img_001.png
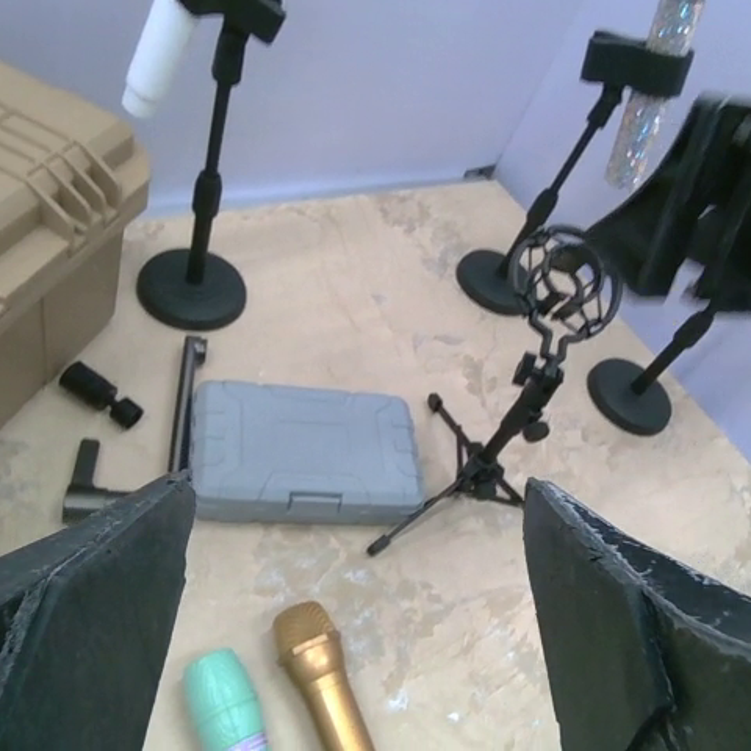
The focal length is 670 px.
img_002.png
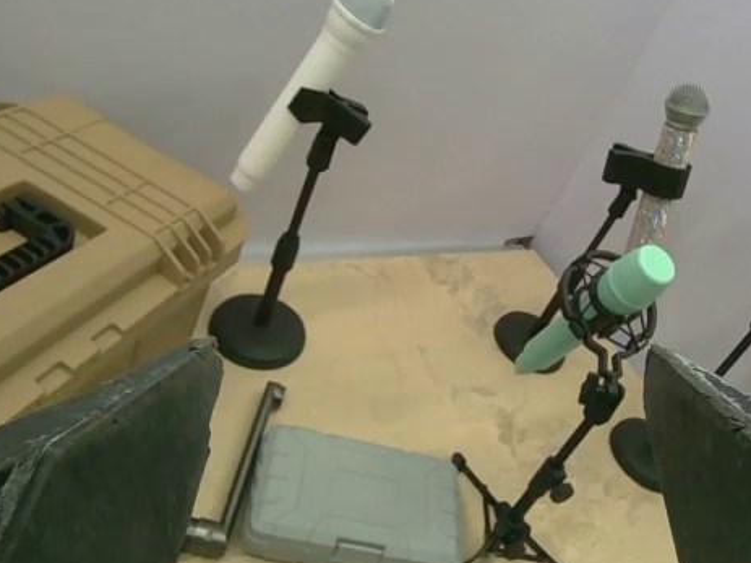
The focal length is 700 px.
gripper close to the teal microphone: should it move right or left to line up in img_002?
right
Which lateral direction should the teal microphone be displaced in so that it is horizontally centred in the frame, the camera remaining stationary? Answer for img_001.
right
